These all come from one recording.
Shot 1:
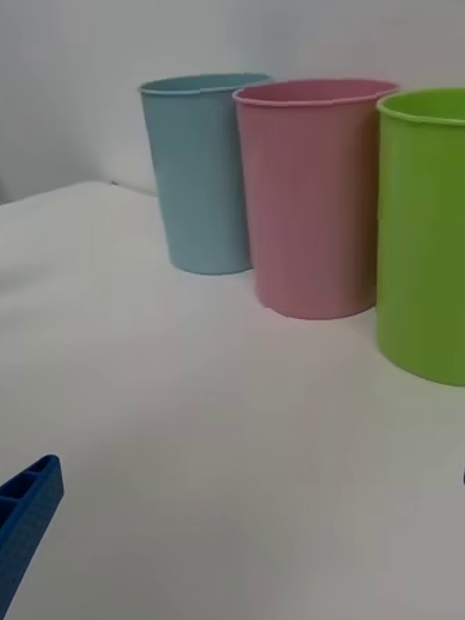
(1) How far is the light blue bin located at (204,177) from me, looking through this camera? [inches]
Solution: About 24.6 inches.
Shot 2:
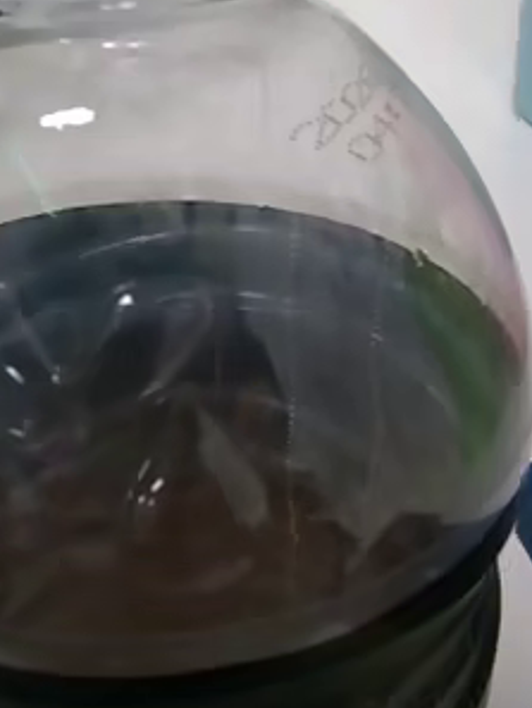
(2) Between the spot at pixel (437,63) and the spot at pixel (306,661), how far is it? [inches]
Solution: About 18.7 inches.
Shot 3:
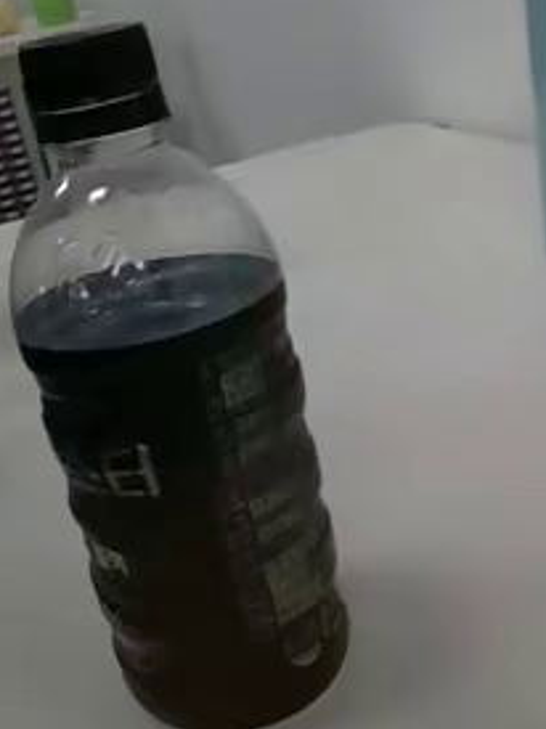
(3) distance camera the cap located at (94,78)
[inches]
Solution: About 9.1 inches.
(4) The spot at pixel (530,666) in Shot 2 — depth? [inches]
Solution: About 8.1 inches.
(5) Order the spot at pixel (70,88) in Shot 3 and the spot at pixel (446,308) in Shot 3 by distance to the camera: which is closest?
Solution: The spot at pixel (70,88) in Shot 3.
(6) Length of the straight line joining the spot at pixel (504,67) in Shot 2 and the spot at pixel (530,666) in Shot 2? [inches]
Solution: About 14.7 inches.
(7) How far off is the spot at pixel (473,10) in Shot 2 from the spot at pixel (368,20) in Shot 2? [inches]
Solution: About 2.8 inches.
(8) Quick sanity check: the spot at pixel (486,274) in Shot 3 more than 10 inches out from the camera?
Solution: Yes.
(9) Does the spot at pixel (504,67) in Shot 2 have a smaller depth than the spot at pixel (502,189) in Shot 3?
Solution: Yes.
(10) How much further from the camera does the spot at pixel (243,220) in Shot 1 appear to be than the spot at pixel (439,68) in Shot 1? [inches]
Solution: About 5.4 inches.
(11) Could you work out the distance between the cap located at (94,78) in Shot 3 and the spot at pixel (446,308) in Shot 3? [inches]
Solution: About 14.0 inches.
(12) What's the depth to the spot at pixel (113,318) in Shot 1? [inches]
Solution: About 24.3 inches.
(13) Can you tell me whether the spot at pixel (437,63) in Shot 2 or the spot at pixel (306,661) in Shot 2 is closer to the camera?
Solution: The spot at pixel (306,661) in Shot 2.
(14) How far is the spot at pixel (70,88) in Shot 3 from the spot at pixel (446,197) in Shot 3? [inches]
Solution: About 22.7 inches.
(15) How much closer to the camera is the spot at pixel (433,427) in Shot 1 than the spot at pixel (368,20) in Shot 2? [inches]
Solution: 6.6 inches.
